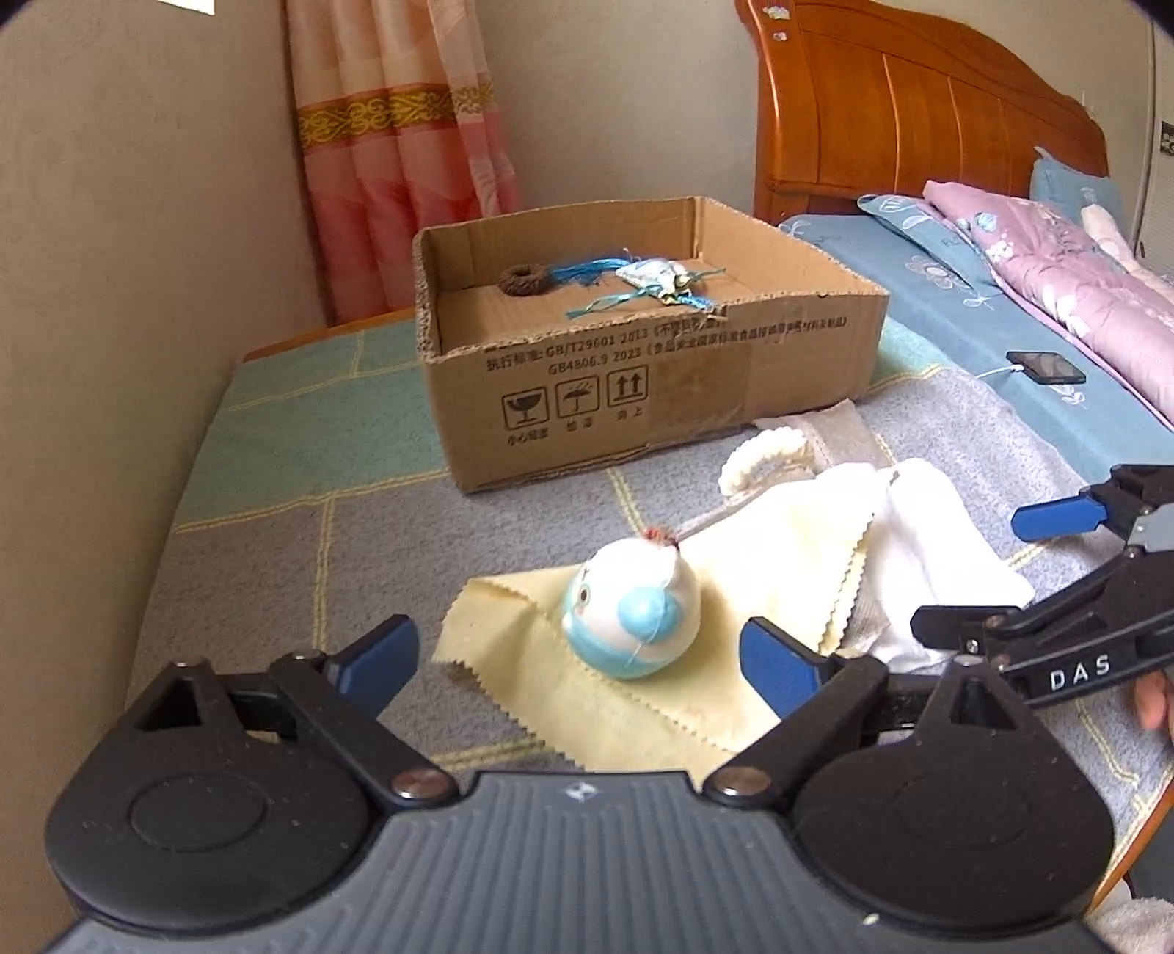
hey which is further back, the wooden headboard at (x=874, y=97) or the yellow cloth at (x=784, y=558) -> The wooden headboard.
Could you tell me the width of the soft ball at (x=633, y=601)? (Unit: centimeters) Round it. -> ~5 cm.
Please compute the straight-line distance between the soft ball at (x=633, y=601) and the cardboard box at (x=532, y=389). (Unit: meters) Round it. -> ~0.11 m.
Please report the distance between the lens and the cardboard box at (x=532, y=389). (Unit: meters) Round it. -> ~0.23 m.
